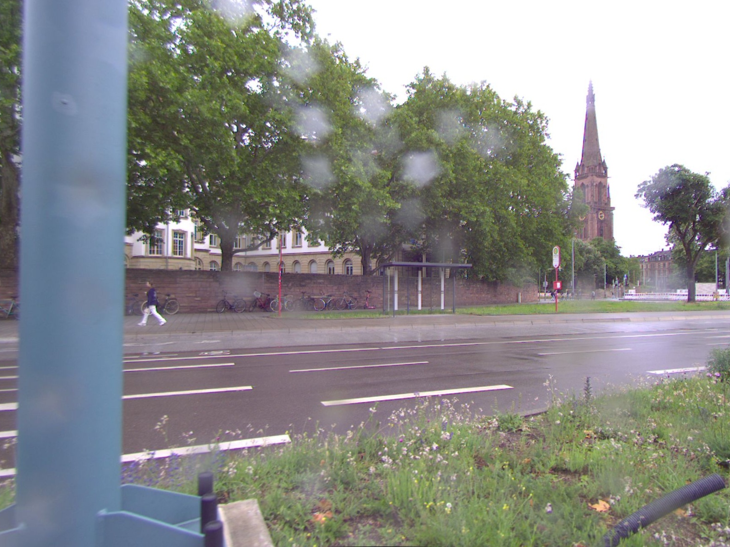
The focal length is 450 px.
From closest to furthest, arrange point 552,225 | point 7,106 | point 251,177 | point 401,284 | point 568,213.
point 7,106 < point 251,177 < point 401,284 < point 552,225 < point 568,213

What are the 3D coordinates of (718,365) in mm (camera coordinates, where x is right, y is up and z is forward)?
(5131, -1291, 6313)

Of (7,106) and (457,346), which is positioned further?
(457,346)

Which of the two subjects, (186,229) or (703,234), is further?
(186,229)

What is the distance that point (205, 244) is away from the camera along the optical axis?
191 ft

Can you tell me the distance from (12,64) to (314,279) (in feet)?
89.4

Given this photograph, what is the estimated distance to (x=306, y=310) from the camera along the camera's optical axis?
23800 mm

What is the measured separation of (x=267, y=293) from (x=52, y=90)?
25452mm

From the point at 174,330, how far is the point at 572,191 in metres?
44.2

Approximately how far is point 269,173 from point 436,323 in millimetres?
10396

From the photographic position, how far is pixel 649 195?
36587 millimetres

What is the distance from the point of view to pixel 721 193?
3365cm

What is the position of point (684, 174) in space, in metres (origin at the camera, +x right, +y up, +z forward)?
(23.95, 7.13, 32.84)

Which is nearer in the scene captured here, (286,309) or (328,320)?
(328,320)

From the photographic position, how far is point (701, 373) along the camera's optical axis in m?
6.02

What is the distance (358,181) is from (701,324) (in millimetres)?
15898

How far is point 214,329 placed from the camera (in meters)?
15.9

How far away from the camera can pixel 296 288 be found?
91.1ft

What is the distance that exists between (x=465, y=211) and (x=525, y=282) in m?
29.0

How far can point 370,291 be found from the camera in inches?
1254

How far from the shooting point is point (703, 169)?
33804mm

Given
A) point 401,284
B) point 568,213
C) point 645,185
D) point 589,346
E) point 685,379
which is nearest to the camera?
point 685,379

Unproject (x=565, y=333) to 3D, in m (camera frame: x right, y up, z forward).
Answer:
(6.92, -2.00, 15.21)
